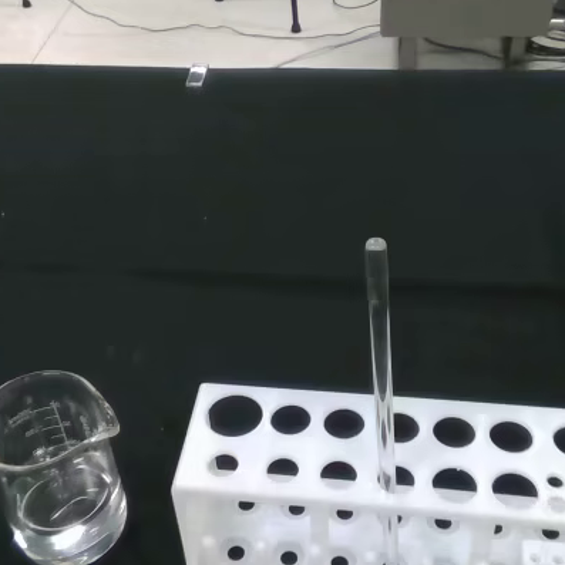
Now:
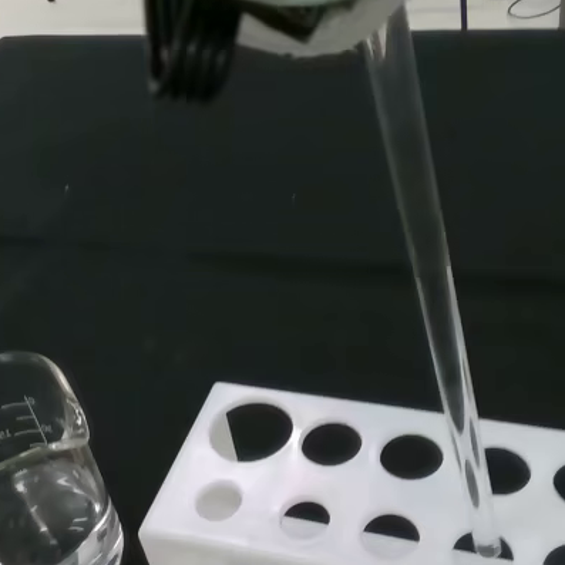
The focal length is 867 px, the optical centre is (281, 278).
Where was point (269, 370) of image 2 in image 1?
[210, 366]
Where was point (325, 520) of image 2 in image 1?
[295, 469]
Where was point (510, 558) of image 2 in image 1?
[411, 482]
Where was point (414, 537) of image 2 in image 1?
[353, 474]
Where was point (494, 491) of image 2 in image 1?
[396, 440]
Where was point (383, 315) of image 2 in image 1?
[291, 317]
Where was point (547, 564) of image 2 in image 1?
[434, 481]
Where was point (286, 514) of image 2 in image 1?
[269, 467]
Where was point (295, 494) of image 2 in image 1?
[273, 454]
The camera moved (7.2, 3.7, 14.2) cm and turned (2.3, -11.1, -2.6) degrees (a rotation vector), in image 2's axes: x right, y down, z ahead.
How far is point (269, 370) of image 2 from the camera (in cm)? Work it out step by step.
In image 1: (210, 366)
Lens distortion: small
Corrected for the turn = (210, 366) rotated by (-2.3, 11.1, 2.6) degrees = (374, 402)
Parallax in x = 374 - 269 = 105 px
Pixels from centre = 374 - 281 = 93 px
Depth = (focal length * move right - pixels from centre * move ahead) / parallax = (867 * 7.2 - 93 * 14.2) / 105 = (6242.4 - 1320.6) / 105 = 4921.8 / 105 = 46.9 cm
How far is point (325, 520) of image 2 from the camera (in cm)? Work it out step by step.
In image 1: (295, 469)
Lens distortion: small
Corrected for the turn = (295, 469) rotated by (-2.3, 11.1, 2.6) degrees = (457, 515)
Parallax in x = 457 - 325 = 132 px
Pixels from centre = 457 - 281 = 176 px
Depth = (focal length * move right - pixels from centre * move ahead) / parallax = (867 * 7.2 - 176 * 14.2) / 132 = (6242.4 - 2499.2) / 132 = 3743.2 / 132 = 28.4 cm
